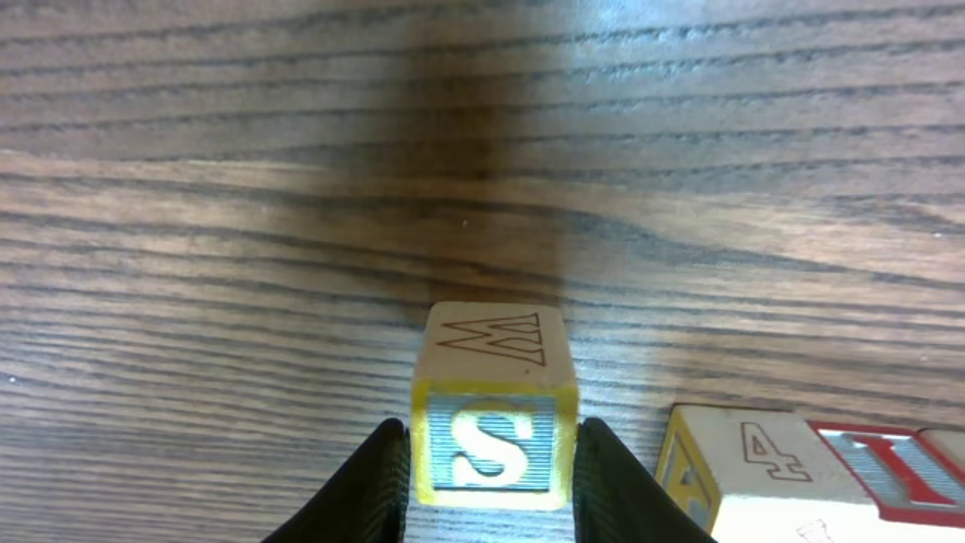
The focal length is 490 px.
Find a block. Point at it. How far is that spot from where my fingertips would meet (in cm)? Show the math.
Where the fingertips would meet: pixel (479, 446), depth ~ 9.5 cm
Block: pixel (493, 377), depth ~ 8.4 cm
Ahead = object depth - fingertip depth = 8.4 - 9.5 = -1.1 cm
Right of the fingertips ~ 0.3 cm
Down from the fingertips ~ -1.6 cm
Straight-line distance = sqrt(ahead**2 + right**2 + down**2) = sqrt((-1.1)**2 + 0.3**2 + (-1.6)**2) = 2.0 cm
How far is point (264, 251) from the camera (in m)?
0.11
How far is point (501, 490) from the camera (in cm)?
8.6
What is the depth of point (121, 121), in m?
0.10
